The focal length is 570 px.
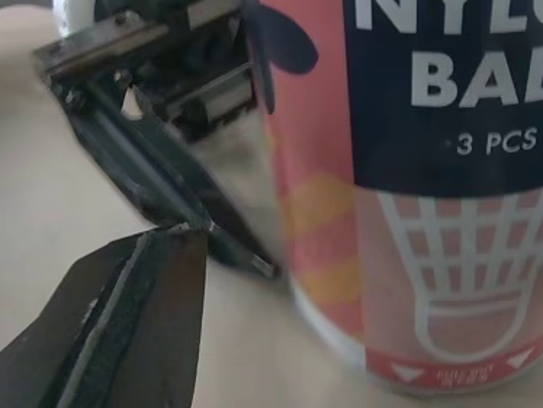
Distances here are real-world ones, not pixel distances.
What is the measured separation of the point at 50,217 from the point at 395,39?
13.6 cm

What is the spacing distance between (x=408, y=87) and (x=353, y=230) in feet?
0.097

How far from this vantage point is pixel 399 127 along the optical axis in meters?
0.074

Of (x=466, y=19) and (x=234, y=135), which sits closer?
(x=466, y=19)

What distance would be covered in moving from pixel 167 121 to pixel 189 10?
0.037 metres

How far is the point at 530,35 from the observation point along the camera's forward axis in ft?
0.208

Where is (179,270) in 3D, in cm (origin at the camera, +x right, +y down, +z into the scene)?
(-1.3, 1.0, 8.6)

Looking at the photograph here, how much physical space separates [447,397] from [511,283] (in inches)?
1.28

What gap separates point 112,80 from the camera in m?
0.159

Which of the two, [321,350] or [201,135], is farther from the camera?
[201,135]

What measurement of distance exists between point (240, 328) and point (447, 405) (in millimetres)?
49

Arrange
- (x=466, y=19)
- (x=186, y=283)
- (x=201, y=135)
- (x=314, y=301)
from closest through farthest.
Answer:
(x=466, y=19)
(x=186, y=283)
(x=314, y=301)
(x=201, y=135)

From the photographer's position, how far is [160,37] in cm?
16.2

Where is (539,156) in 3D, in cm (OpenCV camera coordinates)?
(3.7, -0.7, 7.5)

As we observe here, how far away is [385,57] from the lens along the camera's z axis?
6.9 centimetres

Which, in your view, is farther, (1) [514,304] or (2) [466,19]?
(1) [514,304]

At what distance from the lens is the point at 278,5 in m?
0.075

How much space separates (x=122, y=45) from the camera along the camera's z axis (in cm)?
15.8

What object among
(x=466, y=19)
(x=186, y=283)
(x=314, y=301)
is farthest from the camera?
(x=314, y=301)

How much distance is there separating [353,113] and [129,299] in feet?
0.122

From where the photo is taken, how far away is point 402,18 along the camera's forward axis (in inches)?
2.53

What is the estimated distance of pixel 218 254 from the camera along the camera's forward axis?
0.458 ft

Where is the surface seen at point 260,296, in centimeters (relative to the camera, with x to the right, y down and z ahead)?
(-0.2, 2.2, 13.7)
